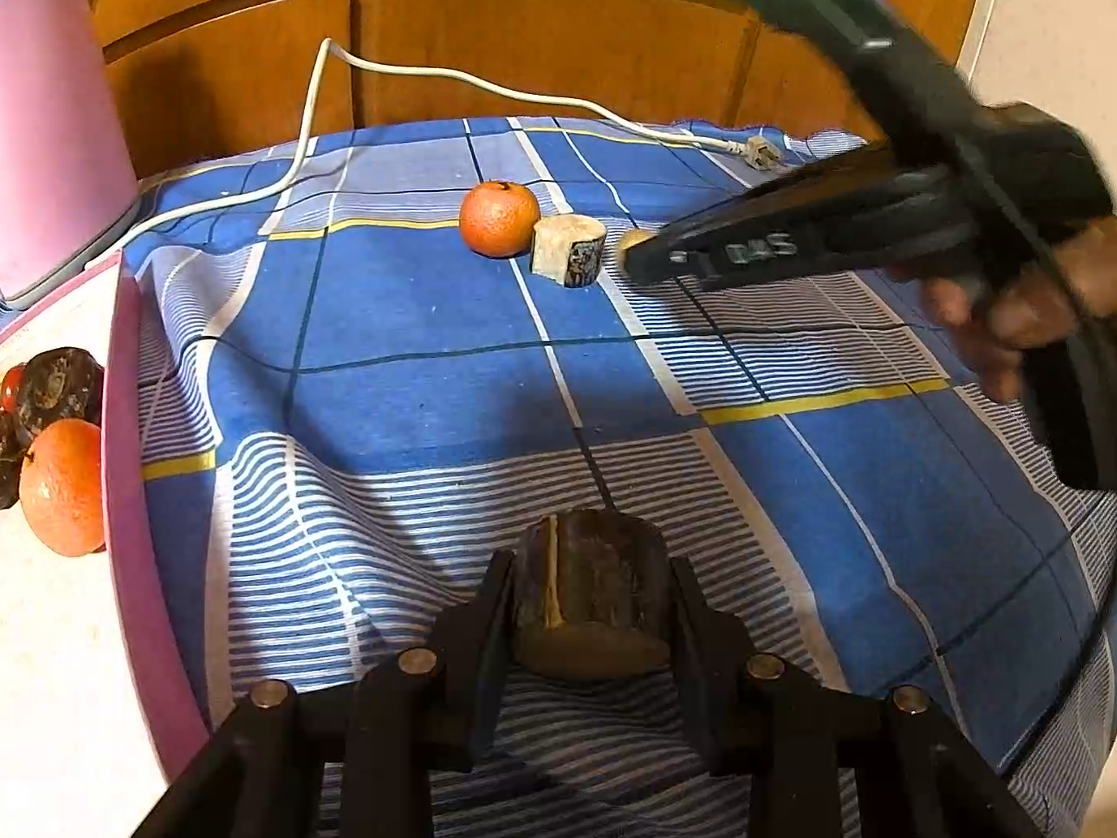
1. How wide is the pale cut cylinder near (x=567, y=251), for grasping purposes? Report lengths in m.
0.031
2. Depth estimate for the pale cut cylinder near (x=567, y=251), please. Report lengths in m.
0.200
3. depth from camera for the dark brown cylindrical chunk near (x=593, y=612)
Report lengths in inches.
3.4
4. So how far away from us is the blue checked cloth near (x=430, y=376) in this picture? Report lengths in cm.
16.3
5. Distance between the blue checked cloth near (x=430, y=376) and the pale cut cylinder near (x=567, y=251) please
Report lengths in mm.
82
